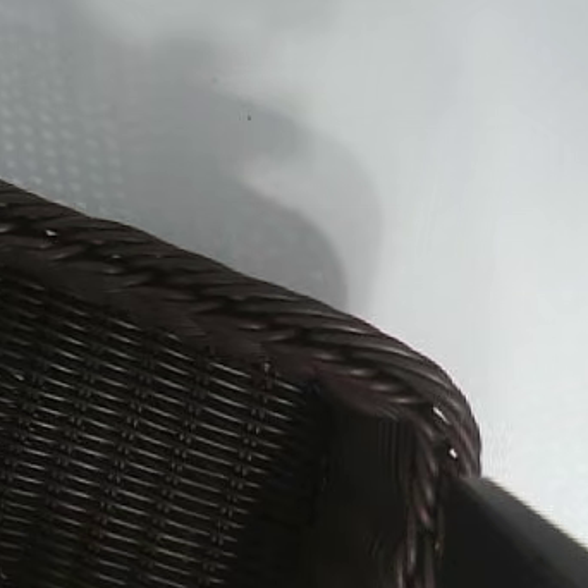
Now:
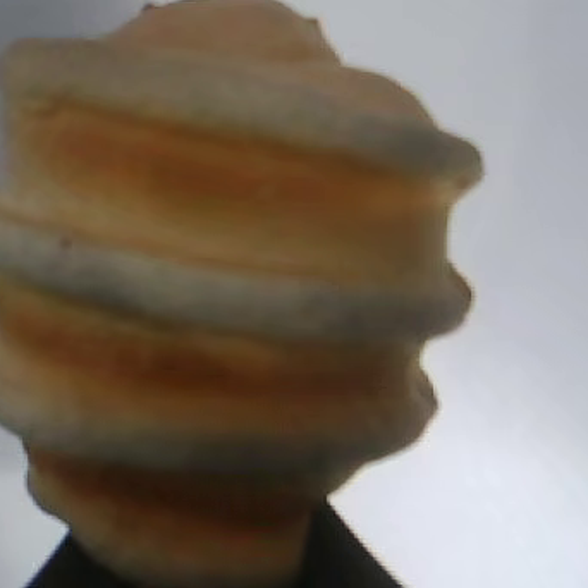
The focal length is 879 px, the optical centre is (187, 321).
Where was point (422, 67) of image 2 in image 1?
out of view
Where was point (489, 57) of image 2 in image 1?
out of view
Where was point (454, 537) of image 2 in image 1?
out of view
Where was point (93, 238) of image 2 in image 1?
out of view
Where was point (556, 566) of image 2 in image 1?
out of view
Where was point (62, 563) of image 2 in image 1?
on the gripper
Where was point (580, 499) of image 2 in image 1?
out of view
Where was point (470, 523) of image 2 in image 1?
out of view
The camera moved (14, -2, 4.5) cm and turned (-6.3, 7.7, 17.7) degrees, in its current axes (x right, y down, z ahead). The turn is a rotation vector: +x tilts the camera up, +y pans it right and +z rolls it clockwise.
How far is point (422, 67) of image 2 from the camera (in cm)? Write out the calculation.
Match in image 1: out of view, so can't triangulate
Depth by eye ≈ 28.1 cm
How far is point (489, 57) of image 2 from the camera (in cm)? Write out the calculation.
Match in image 1: out of view, so can't triangulate
Depth by eye ≈ 28.0 cm
